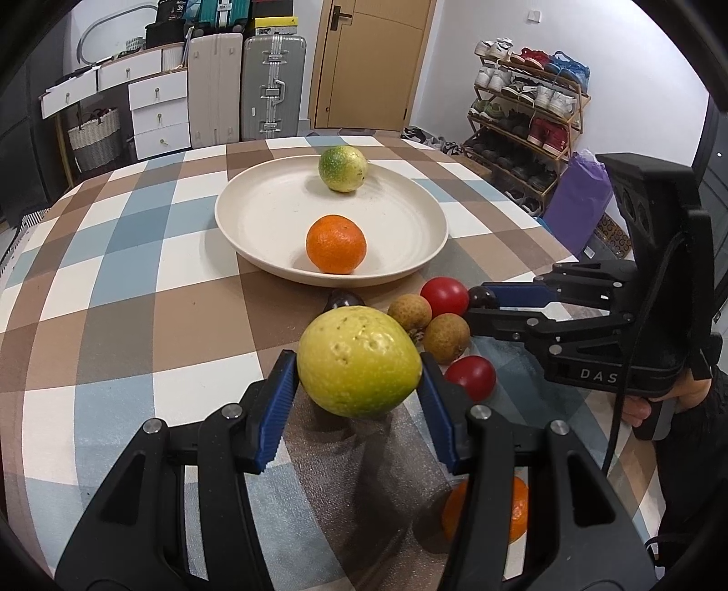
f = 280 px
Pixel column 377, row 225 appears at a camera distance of 0.250 m.
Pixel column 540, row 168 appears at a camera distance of 1.232 m.
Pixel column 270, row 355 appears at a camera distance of 0.149 m.
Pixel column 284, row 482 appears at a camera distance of 0.102 m.
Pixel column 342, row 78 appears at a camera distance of 1.726 m.
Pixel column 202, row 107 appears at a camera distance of 1.125 m.
